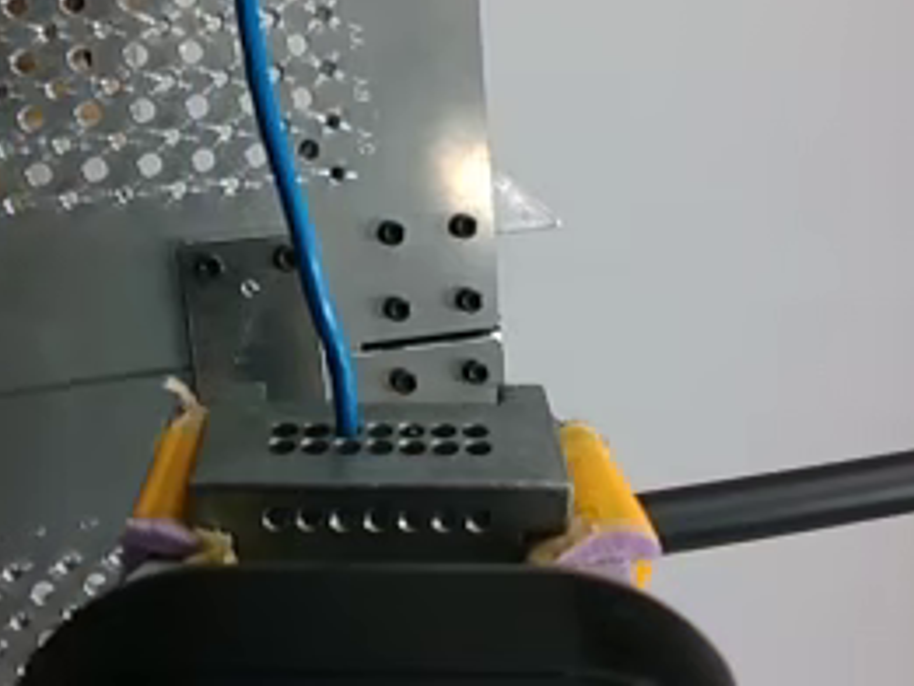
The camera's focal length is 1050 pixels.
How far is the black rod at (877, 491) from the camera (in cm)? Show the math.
True size ≈ 2.9 cm
Endpoints: (872, 455), (882, 517)
Size in pixels = √((882 - 872)² + (517 - 455)²) = 63 px
Distance = focal length × true size / size in pixels = 1050 × 2.9 / 63 = 48.3 cm
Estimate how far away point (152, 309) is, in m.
0.402
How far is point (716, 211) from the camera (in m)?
0.456
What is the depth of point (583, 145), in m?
0.439
